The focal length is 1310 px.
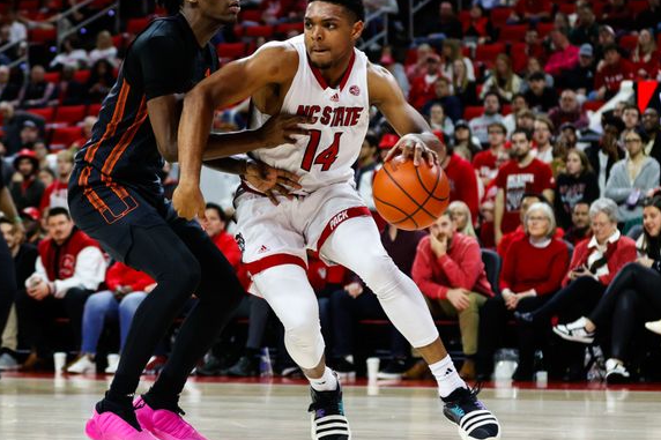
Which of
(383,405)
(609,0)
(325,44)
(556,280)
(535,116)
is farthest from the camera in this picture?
(609,0)

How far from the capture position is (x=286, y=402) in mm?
6988

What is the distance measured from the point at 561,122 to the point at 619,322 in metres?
3.32

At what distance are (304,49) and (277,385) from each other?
4542 mm

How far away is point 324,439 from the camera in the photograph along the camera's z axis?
4.33 meters

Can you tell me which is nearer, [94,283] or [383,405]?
[383,405]

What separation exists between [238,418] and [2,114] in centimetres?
1085

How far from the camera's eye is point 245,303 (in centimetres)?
999

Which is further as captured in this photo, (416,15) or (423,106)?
(416,15)

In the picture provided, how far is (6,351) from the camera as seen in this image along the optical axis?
36.4ft

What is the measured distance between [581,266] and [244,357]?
2596 mm

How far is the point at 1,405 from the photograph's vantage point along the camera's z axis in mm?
6605

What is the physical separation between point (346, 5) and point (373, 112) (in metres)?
8.02

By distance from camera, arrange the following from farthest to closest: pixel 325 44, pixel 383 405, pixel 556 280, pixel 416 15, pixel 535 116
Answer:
pixel 416 15 > pixel 535 116 > pixel 556 280 > pixel 383 405 > pixel 325 44

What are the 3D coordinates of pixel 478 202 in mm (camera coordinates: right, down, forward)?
(1170, -137, 10359)

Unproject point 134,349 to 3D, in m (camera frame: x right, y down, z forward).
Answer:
(-0.64, 0.43, 4.29)

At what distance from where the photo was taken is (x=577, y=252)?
9109 mm

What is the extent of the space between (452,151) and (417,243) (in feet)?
3.22

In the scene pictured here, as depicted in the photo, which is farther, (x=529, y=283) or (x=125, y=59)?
(x=529, y=283)

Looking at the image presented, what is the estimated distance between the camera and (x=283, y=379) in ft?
30.8

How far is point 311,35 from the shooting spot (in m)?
4.35

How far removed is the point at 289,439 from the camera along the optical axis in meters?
4.91

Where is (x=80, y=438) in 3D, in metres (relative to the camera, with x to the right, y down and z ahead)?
(-0.95, 0.83, 4.93)
